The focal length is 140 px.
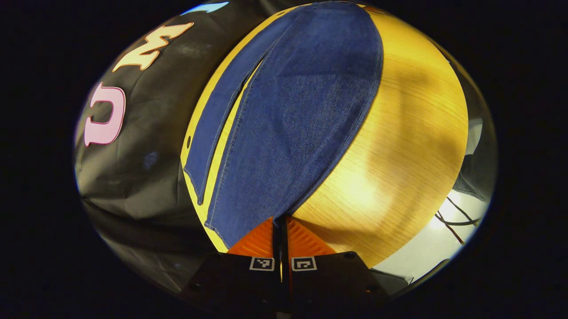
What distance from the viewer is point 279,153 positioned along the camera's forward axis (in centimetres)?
14.6

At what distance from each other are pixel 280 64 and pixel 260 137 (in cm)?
12.4

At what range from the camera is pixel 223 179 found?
0.729 feet

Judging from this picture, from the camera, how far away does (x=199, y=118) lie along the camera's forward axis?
41.6 centimetres

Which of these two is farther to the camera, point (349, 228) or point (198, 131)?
point (198, 131)

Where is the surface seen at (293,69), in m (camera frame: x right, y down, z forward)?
(0.008, -0.130, 0.140)

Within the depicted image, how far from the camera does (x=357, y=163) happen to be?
98 millimetres

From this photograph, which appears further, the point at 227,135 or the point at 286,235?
the point at 227,135

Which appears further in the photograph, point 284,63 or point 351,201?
point 284,63

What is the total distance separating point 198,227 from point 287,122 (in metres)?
0.790

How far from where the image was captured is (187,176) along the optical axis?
43.1 cm

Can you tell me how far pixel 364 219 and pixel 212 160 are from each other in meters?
0.274

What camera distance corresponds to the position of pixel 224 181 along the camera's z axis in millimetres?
218

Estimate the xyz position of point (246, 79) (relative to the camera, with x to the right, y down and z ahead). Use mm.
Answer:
(-74, -173, 214)

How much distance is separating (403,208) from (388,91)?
100mm

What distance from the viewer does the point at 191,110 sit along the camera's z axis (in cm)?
53.0

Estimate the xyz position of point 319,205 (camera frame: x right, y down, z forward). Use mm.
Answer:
(28, 40, 116)

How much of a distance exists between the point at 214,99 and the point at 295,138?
311 millimetres

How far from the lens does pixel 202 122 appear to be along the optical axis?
0.350 m

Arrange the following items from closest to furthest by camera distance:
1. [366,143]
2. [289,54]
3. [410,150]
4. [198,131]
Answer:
[410,150] → [366,143] → [289,54] → [198,131]

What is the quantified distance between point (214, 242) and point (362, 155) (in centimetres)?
36.4

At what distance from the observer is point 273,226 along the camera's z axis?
118mm

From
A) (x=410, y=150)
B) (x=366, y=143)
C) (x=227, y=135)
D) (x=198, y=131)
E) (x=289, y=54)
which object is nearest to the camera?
(x=410, y=150)
